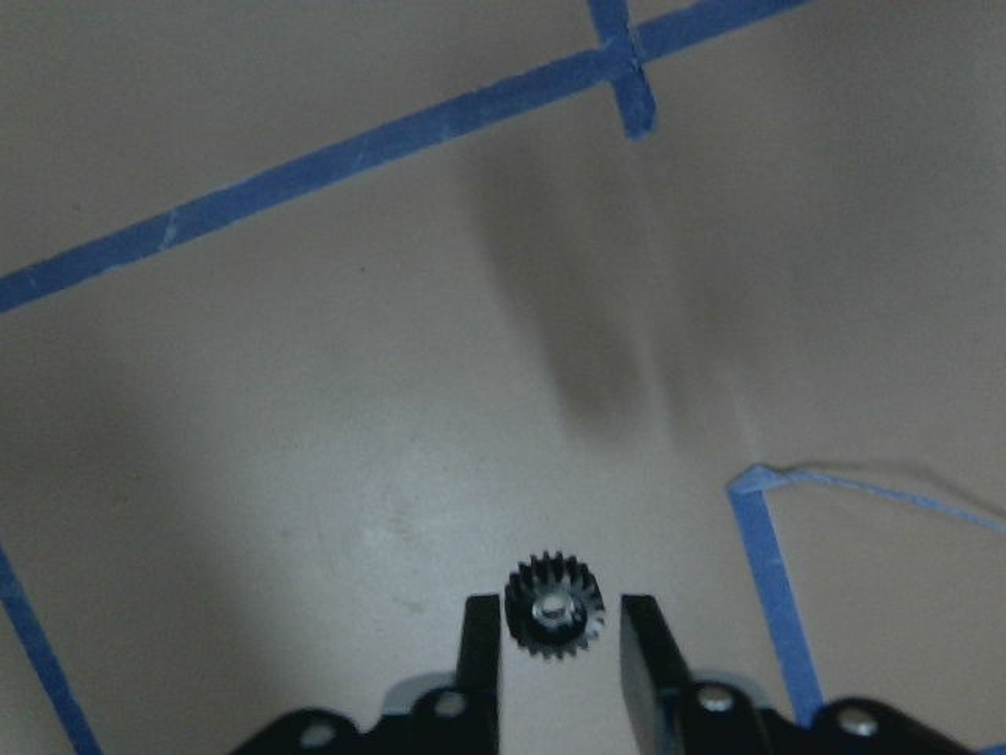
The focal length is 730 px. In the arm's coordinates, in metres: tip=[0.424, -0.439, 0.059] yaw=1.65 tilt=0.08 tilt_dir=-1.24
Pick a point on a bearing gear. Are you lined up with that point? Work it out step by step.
Bearing gear: pixel (550, 601)
Going straight down, the gripper lands at: (560, 600)
Offset right in the picture ≈ -0.003 m
Offset up in the picture ≈ -0.001 m
Picture right, in the arm's axes = (cos(yaw), sin(yaw)) = (cos(1.65), sin(1.65)) = (-0.079, 0.997)
Picture up, in the arm's axes = (-sin(yaw), cos(yaw)) = (-0.997, -0.079)
Move = offset right · picture right + offset up · picture up = -0.003 · (-0.079, 0.997) + (-0.001) · (-0.997, -0.079) = (0.001, -0.003) m
Target = tip + move = (0.424, -0.439) + (0.001, -0.003) = (0.425, -0.442) m
Length of the move = √(0.001² + (-0.003)²) = 0.003 m
Lined up (within 0.02 m)? 0.003 < 0.02, so yes
